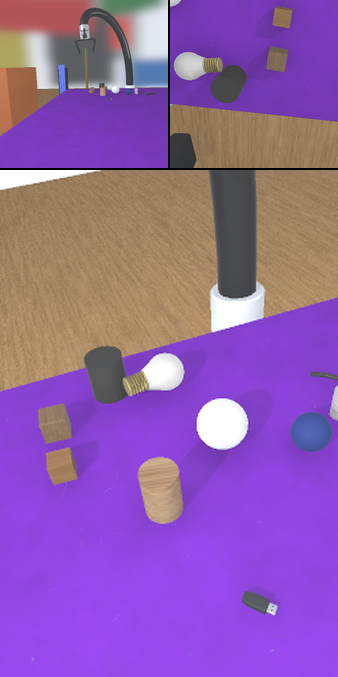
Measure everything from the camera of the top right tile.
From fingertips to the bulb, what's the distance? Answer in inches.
12.6 inches
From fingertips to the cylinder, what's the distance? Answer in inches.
11.1 inches
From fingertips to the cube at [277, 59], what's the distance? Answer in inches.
11.0 inches
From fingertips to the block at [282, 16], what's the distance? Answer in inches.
11.1 inches
